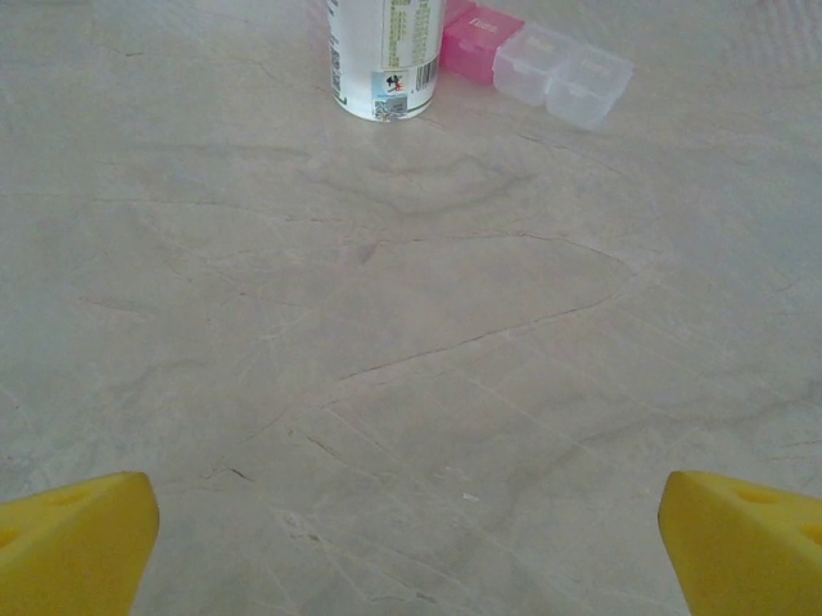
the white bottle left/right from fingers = 7 mm left
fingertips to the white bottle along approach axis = 161 mm
